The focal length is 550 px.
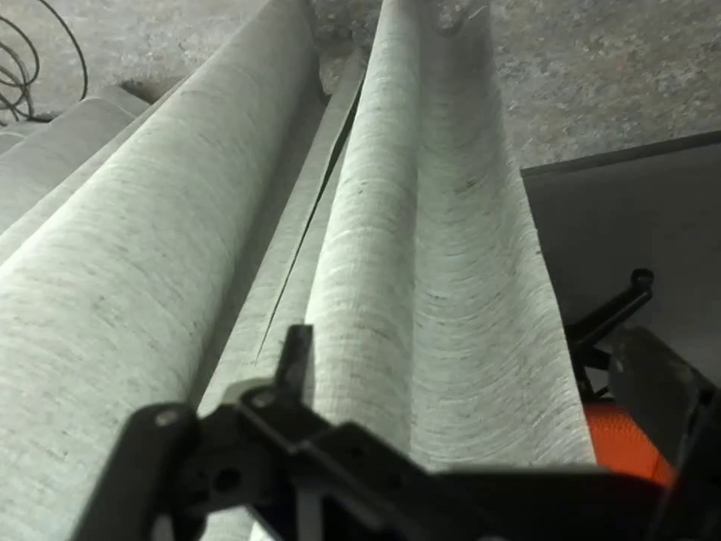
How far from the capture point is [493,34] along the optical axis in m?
1.383

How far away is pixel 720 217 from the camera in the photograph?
1539mm

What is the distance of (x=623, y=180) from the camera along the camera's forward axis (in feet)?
5.004

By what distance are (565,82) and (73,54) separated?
1335mm

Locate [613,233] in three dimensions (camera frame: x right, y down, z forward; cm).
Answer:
(73.4, -10.8, 161.1)

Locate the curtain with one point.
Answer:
(363, 315)

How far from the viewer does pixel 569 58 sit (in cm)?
139.5

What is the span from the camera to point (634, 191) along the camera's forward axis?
5.039 feet

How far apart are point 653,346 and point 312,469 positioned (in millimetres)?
98

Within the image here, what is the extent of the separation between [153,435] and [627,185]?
5.396ft

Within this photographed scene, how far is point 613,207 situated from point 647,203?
3.43 inches

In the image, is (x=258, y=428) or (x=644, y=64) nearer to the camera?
(x=258, y=428)

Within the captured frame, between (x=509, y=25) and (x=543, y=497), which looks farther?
(x=509, y=25)

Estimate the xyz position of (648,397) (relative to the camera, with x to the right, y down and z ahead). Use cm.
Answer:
(7.2, 3.2, 13.9)

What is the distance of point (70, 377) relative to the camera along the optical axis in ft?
1.190

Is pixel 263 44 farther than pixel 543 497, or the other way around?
pixel 263 44

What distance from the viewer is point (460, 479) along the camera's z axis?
0.319 feet

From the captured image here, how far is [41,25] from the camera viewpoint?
1.494 metres
